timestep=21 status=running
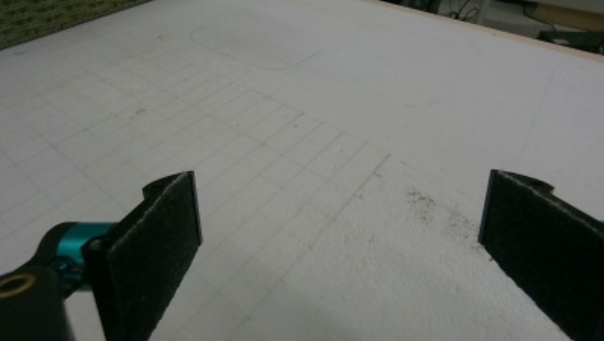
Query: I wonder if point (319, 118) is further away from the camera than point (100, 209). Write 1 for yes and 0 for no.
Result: 1
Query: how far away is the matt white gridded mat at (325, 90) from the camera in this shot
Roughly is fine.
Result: About 290 mm.
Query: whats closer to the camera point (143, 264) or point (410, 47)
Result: Point (143, 264).
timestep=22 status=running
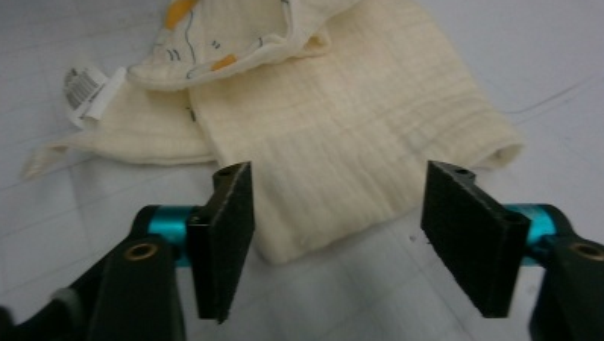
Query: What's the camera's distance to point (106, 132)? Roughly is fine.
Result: About 135 mm.
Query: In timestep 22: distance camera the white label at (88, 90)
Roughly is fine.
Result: About 149 mm.
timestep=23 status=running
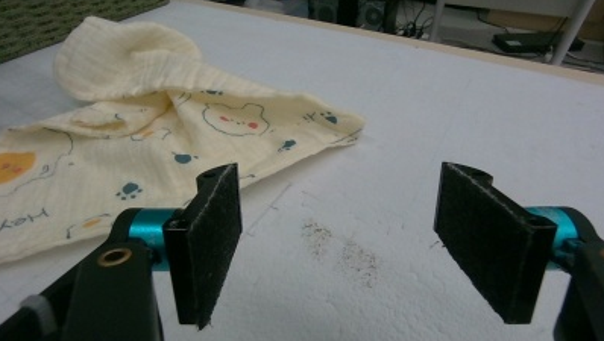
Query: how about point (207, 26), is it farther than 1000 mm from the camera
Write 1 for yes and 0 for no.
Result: 0
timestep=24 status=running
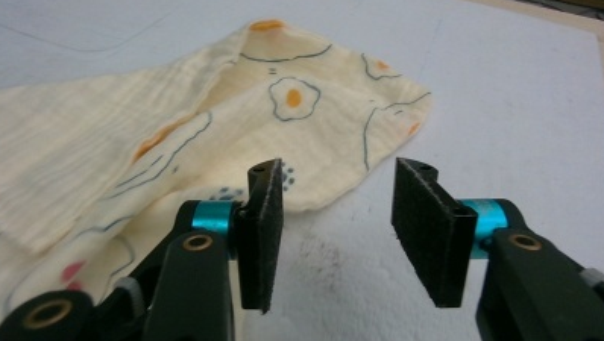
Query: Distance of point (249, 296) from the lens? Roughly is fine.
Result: About 72 mm.
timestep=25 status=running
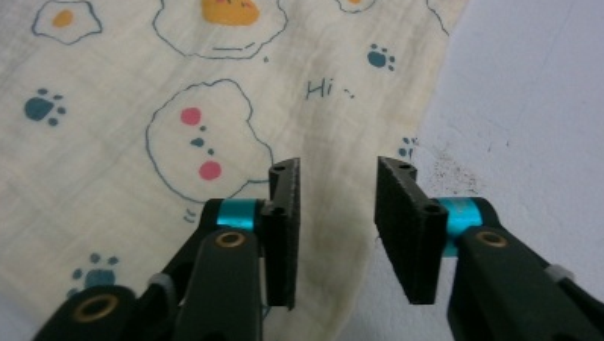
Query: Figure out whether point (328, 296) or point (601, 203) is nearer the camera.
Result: Point (328, 296).
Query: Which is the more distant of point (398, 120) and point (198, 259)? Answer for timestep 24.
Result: Point (398, 120).
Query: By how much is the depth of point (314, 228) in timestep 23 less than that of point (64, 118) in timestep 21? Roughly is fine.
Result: 66 mm.
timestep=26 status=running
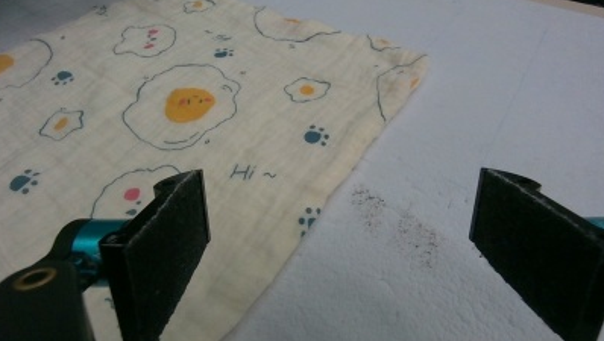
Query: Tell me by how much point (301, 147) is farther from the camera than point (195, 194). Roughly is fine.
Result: About 102 mm.
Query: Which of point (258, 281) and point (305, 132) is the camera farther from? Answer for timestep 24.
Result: Point (305, 132).
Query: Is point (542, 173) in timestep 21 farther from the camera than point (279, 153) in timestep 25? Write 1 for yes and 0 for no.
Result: 1
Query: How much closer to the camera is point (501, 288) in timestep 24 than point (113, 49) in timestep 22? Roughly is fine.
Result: 106 mm.
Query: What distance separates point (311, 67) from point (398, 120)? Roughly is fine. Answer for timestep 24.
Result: About 68 mm.
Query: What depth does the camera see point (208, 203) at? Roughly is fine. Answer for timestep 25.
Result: About 82 mm.
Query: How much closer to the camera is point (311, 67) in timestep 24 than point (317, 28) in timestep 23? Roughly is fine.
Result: 216 mm.
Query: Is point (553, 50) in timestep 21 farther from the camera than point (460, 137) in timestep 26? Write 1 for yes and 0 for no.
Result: 1
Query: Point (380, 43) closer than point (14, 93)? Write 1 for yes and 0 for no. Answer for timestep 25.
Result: 0
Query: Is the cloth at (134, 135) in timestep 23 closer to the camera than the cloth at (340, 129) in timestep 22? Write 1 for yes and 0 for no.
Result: 0
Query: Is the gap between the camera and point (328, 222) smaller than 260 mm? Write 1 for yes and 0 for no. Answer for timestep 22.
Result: 1
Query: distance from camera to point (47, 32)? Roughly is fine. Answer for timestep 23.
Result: About 408 mm.
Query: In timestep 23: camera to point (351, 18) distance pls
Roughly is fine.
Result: About 1668 mm.
